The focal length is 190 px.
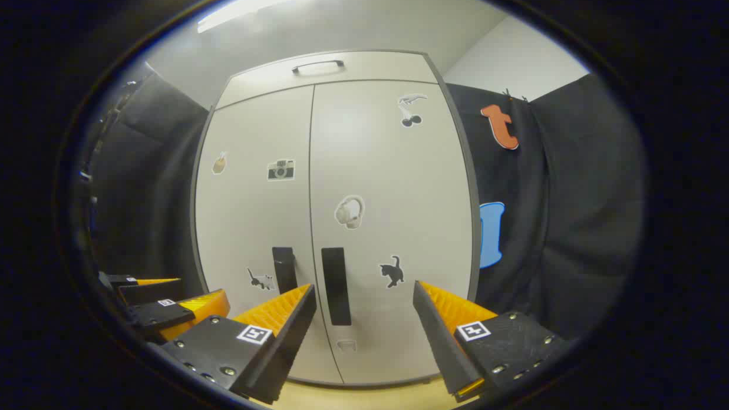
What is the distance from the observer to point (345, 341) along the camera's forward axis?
24.6cm

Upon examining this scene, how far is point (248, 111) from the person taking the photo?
288 mm

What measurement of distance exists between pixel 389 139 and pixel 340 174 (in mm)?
101

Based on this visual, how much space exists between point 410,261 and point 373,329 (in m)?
0.151

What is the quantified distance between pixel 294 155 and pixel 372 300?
0.285 meters

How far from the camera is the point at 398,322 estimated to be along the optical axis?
249 mm

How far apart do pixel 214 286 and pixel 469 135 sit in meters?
0.993

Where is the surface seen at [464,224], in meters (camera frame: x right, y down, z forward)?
(0.156, 0.034, 0.263)

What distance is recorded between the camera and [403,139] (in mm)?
282

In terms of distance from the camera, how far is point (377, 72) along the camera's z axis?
302 millimetres

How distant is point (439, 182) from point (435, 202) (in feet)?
0.119

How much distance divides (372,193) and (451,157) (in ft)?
0.485

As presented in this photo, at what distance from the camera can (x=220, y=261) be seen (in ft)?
0.836

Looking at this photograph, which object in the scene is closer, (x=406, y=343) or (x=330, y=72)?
(x=406, y=343)

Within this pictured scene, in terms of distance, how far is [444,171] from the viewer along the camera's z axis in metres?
0.274

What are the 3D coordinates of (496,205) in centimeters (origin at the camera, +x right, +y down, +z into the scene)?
(53.4, 0.2, 62.9)

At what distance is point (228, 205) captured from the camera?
265mm

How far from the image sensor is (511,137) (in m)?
0.629

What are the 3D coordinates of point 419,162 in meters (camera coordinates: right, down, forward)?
(0.085, -0.074, 0.276)
